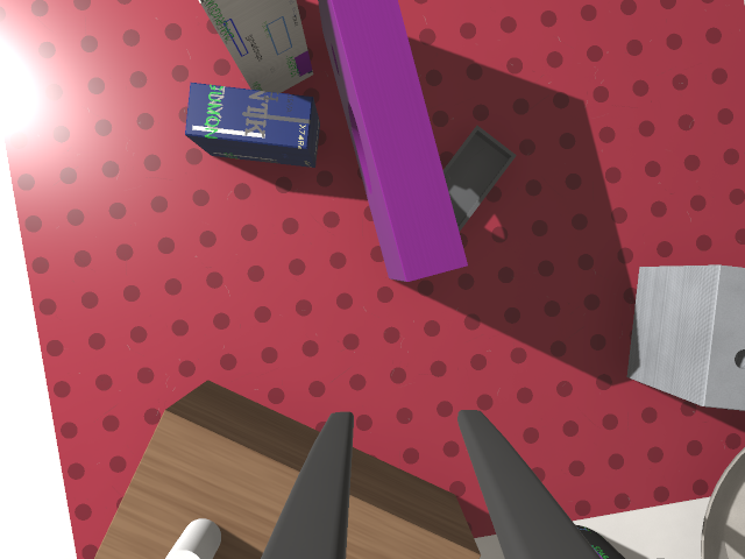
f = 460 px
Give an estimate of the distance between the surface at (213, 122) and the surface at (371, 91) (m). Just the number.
0.118

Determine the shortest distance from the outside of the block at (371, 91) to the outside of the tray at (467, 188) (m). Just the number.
0.005

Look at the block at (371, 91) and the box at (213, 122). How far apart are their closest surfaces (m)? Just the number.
0.018

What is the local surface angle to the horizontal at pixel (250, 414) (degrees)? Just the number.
90

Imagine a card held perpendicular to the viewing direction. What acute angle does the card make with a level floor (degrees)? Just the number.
2

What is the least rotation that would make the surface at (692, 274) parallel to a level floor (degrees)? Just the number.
90

